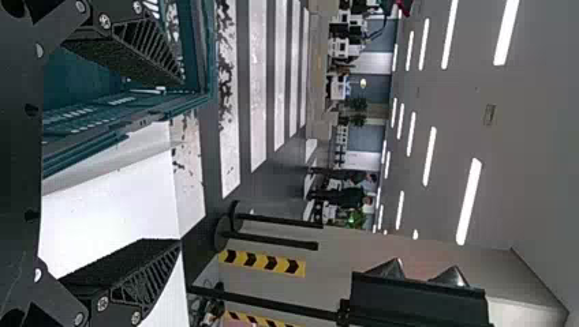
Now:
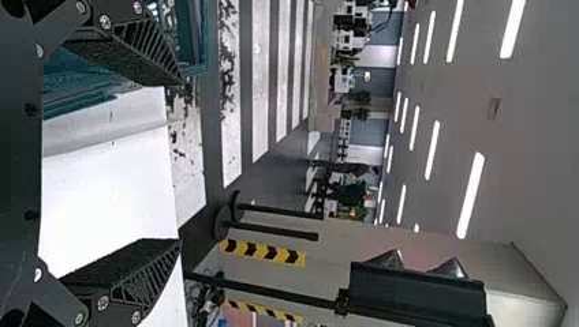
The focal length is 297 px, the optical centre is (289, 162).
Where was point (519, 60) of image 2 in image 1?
[513, 67]
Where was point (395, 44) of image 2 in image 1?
[390, 51]
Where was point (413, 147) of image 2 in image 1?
[410, 153]
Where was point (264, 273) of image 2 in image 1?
[264, 284]
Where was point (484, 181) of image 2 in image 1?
[481, 187]
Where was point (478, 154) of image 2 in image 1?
[475, 160]
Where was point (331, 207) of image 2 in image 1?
[329, 214]
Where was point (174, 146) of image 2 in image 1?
[173, 158]
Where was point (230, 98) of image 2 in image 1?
[228, 109]
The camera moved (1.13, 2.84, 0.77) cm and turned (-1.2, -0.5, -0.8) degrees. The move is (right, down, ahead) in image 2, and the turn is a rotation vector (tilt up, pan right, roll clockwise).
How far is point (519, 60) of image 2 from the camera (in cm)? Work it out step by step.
Match in image 1: (513, 67)
Lens distortion: small
Without the rotation = (513, 67) rotated by (1.2, 0.5, 0.8) degrees = (520, 63)
Parallax in y = 63 - 60 = 3 px, too small to triangulate
Depth by eye ~ 307.4 cm
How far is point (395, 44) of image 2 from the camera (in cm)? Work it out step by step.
Match in image 1: (390, 51)
Lens distortion: small
Without the rotation = (390, 51) rotated by (1.2, 0.5, 0.8) degrees = (395, 45)
Parallax in y = 45 - 44 = 1 px, too small to triangulate
Depth by eye ~ 1186.4 cm
